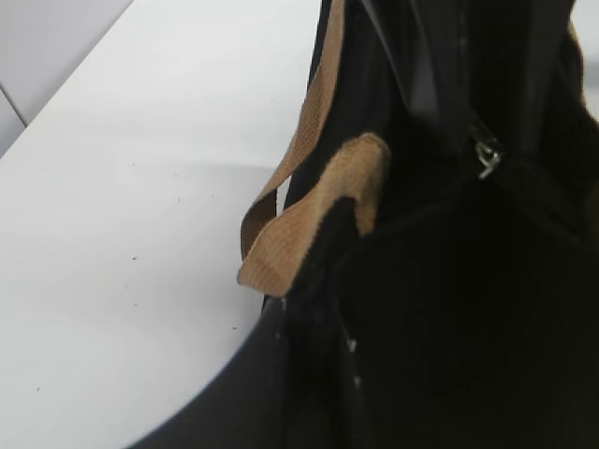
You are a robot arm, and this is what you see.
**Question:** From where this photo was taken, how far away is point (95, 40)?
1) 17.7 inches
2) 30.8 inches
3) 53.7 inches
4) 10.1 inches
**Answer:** 1

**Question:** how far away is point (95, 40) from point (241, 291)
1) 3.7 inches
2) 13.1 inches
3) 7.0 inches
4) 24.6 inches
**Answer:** 2

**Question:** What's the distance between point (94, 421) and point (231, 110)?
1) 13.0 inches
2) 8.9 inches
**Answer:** 2

